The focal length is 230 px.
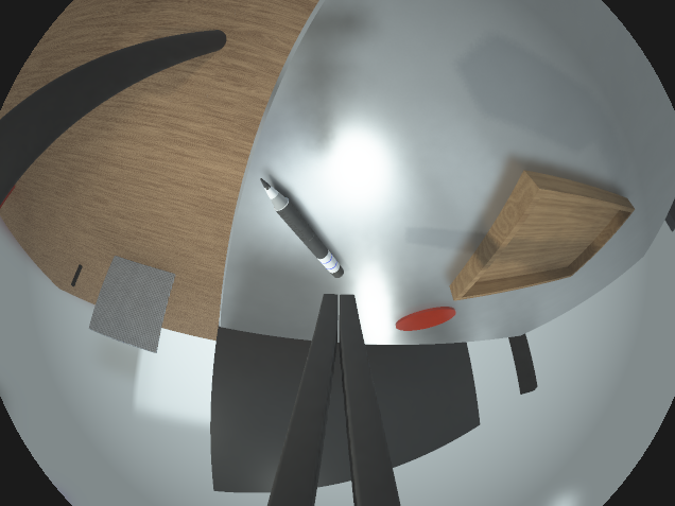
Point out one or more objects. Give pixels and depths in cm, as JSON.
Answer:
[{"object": "tray", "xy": [542, 236], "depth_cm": 16.0}, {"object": "coaster", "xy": [426, 318], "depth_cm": 31.5}, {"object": "pen", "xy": [303, 229], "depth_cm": 13.4}]

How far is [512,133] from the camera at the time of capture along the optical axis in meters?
0.09

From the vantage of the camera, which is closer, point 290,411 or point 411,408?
point 290,411

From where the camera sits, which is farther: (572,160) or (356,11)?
(572,160)

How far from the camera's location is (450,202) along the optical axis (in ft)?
0.43

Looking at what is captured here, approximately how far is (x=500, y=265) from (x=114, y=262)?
100.39 inches

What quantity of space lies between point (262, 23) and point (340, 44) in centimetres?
84.6

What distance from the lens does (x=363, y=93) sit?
79 millimetres

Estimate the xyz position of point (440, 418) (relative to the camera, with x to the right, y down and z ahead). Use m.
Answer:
(0.479, 0.766, 0.783)

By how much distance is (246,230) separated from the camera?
0.14m

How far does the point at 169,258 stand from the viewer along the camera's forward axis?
1.52 metres

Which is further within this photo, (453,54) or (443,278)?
(443,278)

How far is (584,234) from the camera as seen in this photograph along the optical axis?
6.33 inches

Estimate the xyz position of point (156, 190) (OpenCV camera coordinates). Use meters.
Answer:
(-1.038, -0.360, 0.985)

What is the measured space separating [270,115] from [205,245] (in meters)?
1.62

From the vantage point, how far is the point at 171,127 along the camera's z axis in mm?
723

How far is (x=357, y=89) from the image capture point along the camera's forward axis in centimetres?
7.7

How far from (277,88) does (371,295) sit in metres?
0.21
